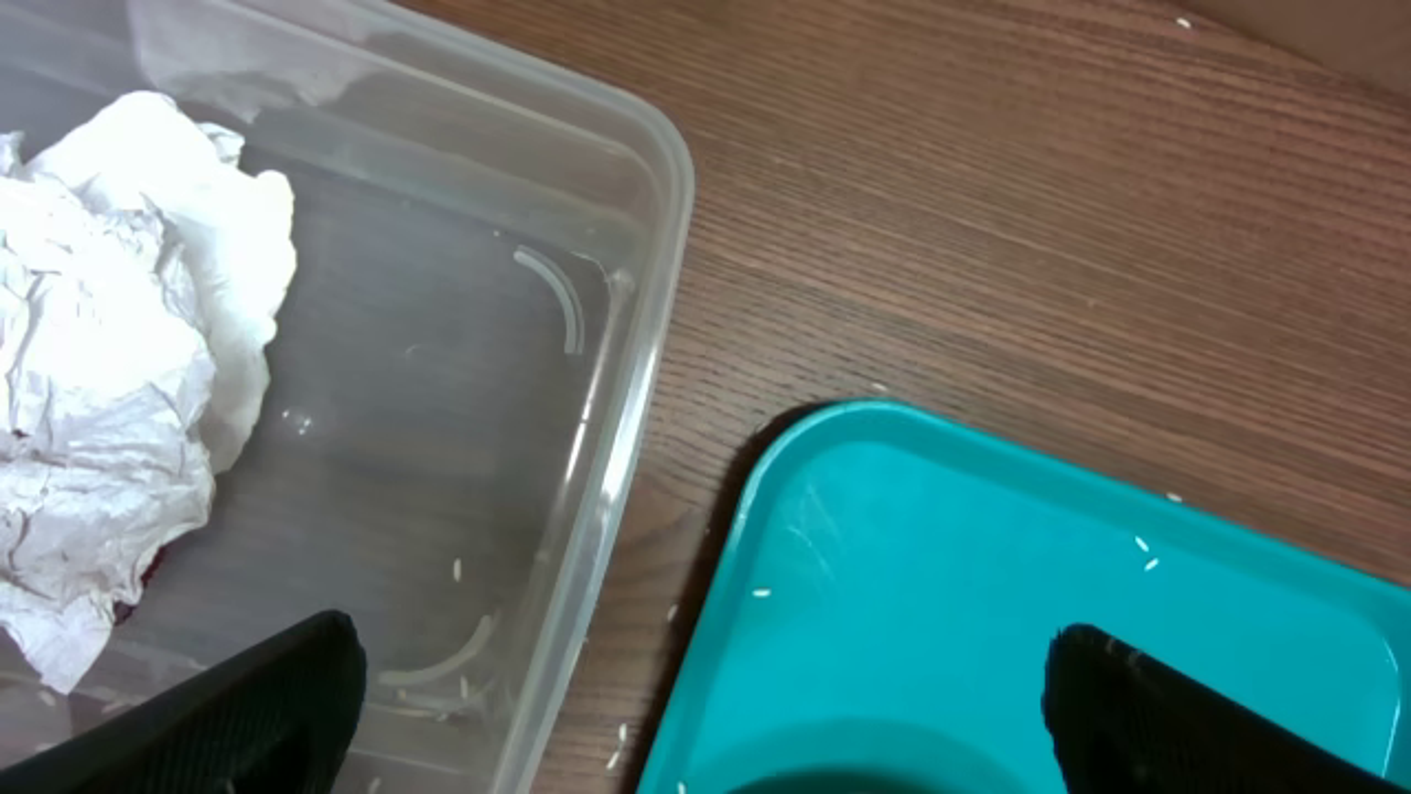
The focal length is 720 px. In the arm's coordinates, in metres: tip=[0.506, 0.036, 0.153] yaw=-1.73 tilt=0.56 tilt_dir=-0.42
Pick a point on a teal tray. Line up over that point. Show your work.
Teal tray: pixel (929, 543)
Where the gripper would land: (632, 534)
Error right in the picture ≈ 0.108 m
Error up in the picture ≈ -0.004 m
Picture right, in the arm's axes = (cos(yaw), sin(yaw)) = (cos(-1.73), sin(-1.73)) = (-0.159, -0.987)
Picture up, in the arm's axes = (-sin(yaw), cos(yaw)) = (0.987, -0.159)
Move = error right × picture right + error up × picture up = 0.108 × (-0.159, -0.987) + (-0.004) × (0.987, -0.159) = (-0.021, -0.106) m
Target = tip + move = (0.506, 0.036) + (-0.021, -0.106) = (0.485, -0.070) m
Distance to move = √((-0.021)² + (-0.106)²) = 0.108 m
Lined up before the move (within 0.02 m)? 0.108 ≥ 0.02, so no
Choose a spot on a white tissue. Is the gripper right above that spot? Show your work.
White tissue: pixel (144, 232)
Where the gripper would land: (632, 534)
Error right in the picture ≈ -0.132 m
Error up in the picture ≈ 0.083 m
Picture right, in the arm's axes = (cos(yaw), sin(yaw)) = (cos(-1.73), sin(-1.73)) = (-0.159, -0.987)
Picture up, in the arm's axes = (-sin(yaw), cos(yaw)) = (0.987, -0.159)
Move = error right × picture right + error up × picture up = -0.132 × (-0.159, -0.987) + 0.083 × (0.987, -0.159) = (0.103, 0.117) m
Target = tip + move = (0.506, 0.036) + (0.103, 0.117) = (0.609, 0.153) m
Distance to move = √(0.103² + 0.117²) = 0.156 m
Lined up (within 0.02 m)? 0.156 ≥ 0.02, so no
